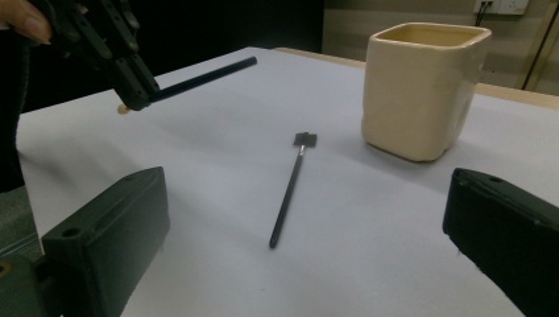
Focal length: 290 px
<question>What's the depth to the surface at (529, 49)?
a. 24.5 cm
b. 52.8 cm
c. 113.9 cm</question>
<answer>c. 113.9 cm</answer>
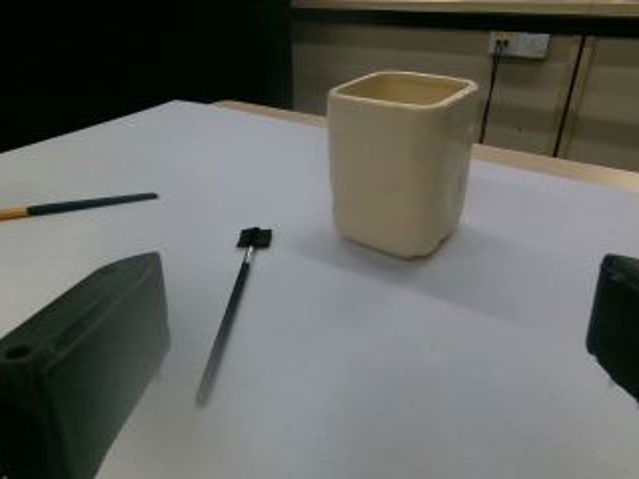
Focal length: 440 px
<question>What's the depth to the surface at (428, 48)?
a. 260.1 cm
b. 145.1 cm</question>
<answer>b. 145.1 cm</answer>
